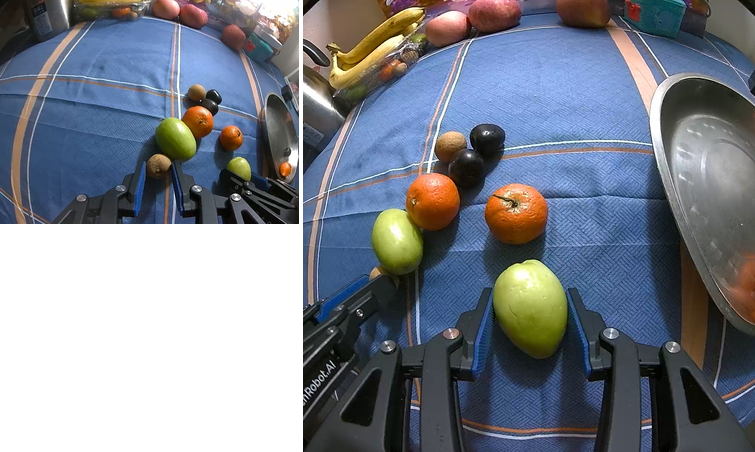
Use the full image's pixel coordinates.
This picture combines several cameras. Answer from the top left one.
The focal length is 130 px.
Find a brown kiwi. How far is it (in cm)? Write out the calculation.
Location: (158, 165)
Edge pixels: (154, 178), (161, 154)
Size in the image = sqrt((161 - 154)**2 + (178 - 154)**2) = 25 px
Actual size ~ 2.5 cm
Distance = focal length * actual size / size in the image = 130 * 2.5 / 25 = 13.0 cm
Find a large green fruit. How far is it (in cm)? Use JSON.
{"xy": [175, 139], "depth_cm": 12.7}
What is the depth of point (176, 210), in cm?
13.5
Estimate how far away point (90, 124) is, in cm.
14.2
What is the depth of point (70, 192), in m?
0.11
